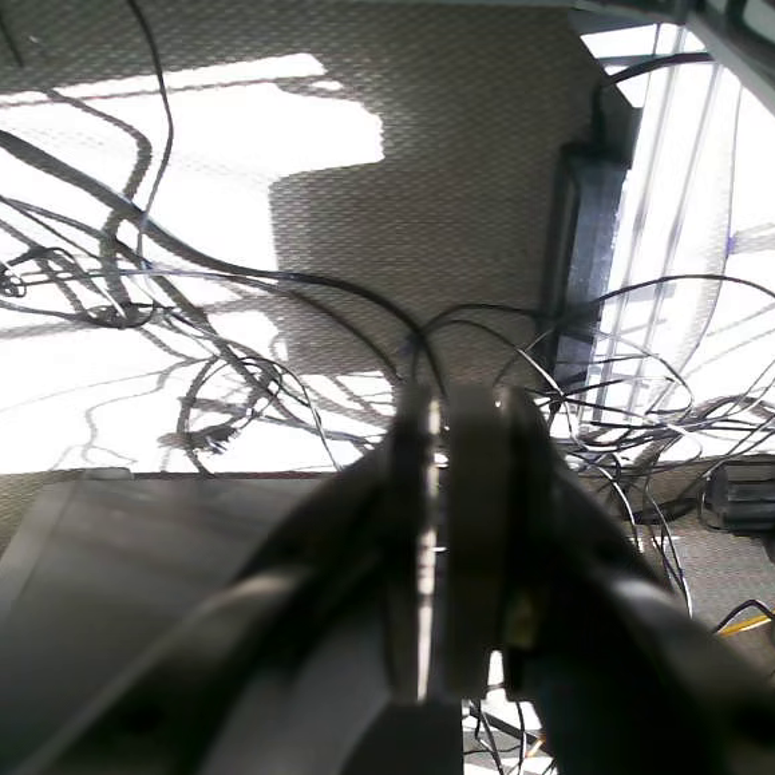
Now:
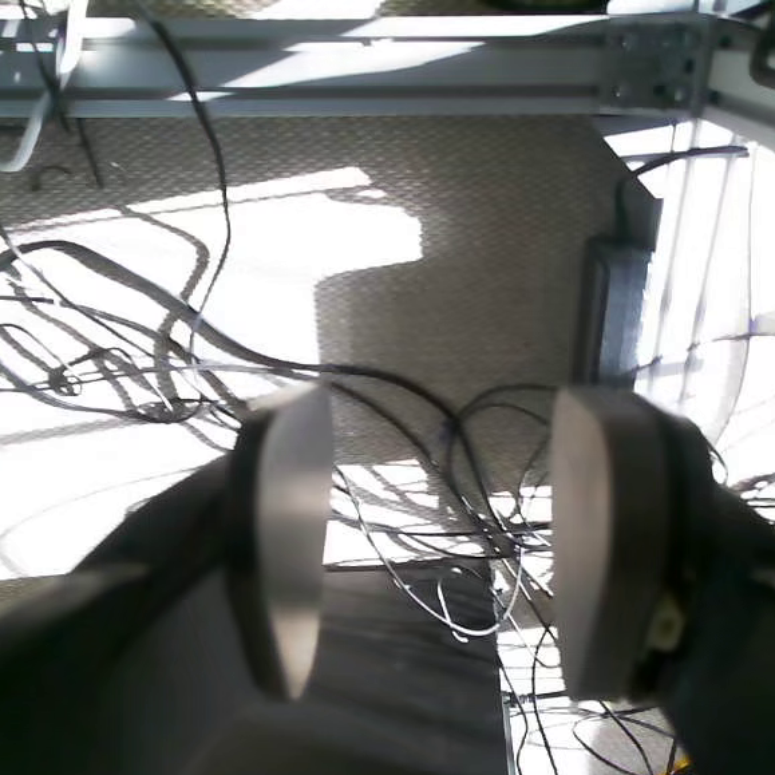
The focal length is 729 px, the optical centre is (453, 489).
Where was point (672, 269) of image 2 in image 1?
[648, 187]
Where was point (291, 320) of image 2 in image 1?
[244, 223]
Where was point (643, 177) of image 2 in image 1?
[621, 84]
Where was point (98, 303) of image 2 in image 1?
[32, 197]
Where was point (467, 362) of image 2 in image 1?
[433, 274]
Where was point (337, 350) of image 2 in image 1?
[296, 257]
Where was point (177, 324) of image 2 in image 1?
[123, 224]
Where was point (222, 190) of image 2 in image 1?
[159, 75]
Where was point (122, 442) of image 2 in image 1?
[75, 346]
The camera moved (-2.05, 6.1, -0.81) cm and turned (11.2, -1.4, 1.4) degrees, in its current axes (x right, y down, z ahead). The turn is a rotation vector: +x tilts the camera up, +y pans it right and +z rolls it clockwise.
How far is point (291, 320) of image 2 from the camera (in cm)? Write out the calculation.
Same point in image 1: (244, 223)
Lens distortion: small
With the camera's turn undone = (244, 223) rotated by (-11.2, 1.4, -1.4) degrees = (268, 381)
Shift in y = 381 - 320 = 61 px
Pixels from centre = 381 - 489 = -108 px
Depth = (focal length * move down - pixels from centre * move ahead) / shift = (729 * 6.1 - (-108) * (-0.81)) / 61 = (4446.9 - 87.48) / 61 = 4359.42 / 61 = 71.5 cm
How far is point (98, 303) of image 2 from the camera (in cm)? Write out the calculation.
Same point in image 1: (32, 197)
Lens distortion: small
With the camera's turn undone = (32, 197) rotated by (-11.2, 1.4, -1.4) degrees = (72, 364)
Shift in y = 364 - 303 = 61 px
Pixels from centre = 364 - 489 = -125 px
Depth = (focal length * move down - pixels from centre * move ahead) / shift = (729 * 6.1 - (-125) * (-0.81)) / 61 = (4446.9 - 101.25) / 61 = 4345.65 / 61 = 71.2 cm
